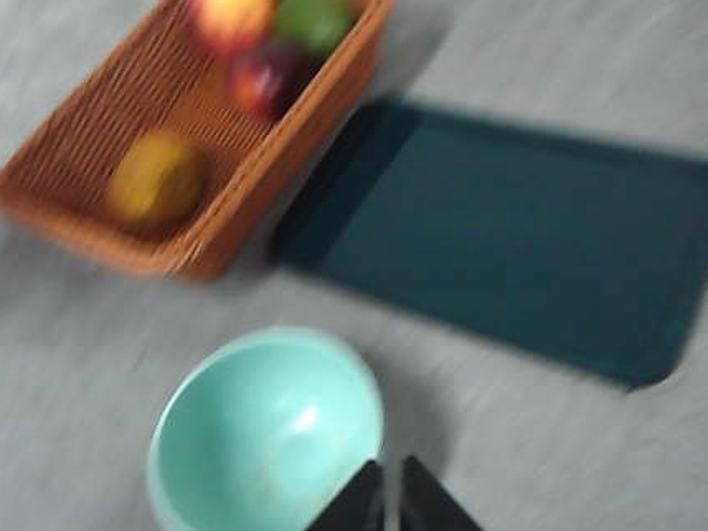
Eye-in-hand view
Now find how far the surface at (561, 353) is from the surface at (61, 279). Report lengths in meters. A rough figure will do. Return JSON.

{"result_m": 0.36}

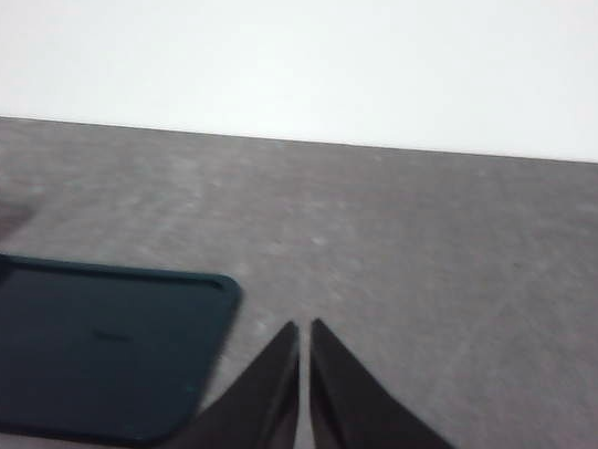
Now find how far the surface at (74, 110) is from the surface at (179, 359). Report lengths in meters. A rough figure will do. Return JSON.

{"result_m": 0.56}

